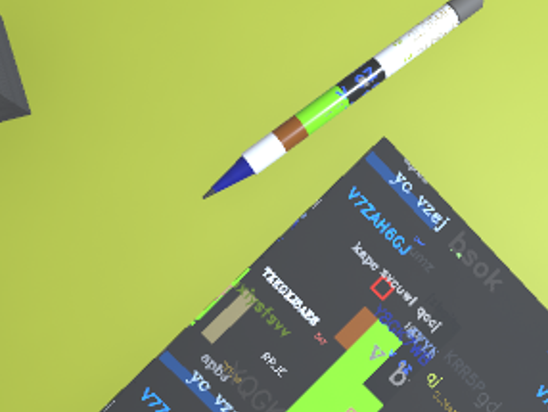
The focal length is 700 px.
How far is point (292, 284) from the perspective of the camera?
24.8cm

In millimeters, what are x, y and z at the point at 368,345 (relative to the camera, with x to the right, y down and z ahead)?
(34, 50, 248)

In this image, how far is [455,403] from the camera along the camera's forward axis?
247mm

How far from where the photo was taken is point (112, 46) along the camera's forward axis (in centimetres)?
26.4

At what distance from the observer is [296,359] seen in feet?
0.81

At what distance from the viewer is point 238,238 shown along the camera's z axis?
260 mm

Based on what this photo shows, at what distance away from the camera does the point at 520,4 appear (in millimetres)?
270

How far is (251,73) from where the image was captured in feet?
0.87

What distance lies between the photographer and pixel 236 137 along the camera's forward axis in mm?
263
